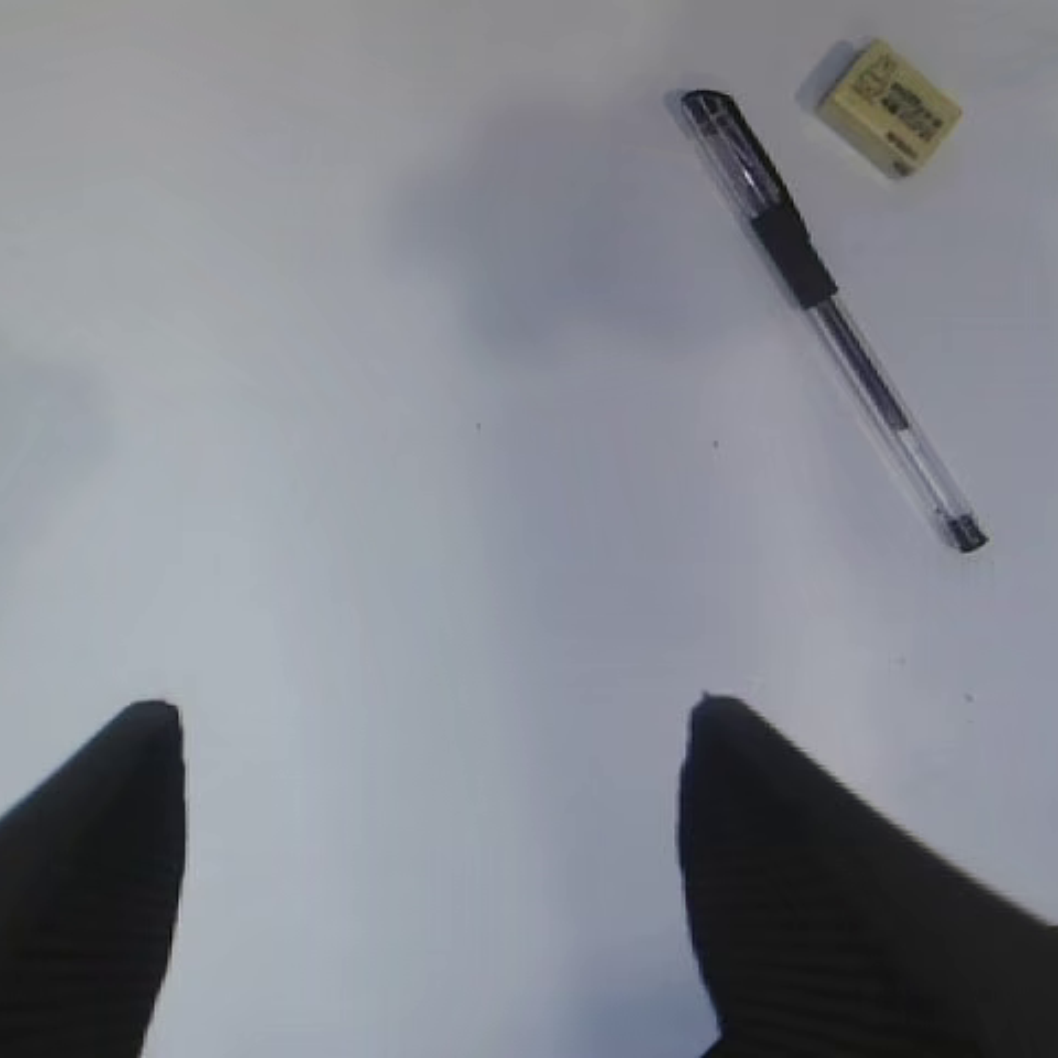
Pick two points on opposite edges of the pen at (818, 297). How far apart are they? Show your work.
True span ≈ 15.1 cm
Endpoints: (694, 90), (971, 551)
Span in pixels = √((971 - 694)² + (551 - 90)²) = 538 px
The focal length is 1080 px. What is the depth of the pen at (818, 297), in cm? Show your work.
Distance from the camera = focal length · true span / span in pixels = 1080 · 15.1 / 538 = 30.3 cm
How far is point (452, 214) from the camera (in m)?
0.301
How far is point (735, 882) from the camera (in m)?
0.102
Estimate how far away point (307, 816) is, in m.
0.300
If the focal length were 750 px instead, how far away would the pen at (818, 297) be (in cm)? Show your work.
Distance from the camera = focal length · true span / span in pixels = 750 · 15.1 / 538 = 21.1 cm
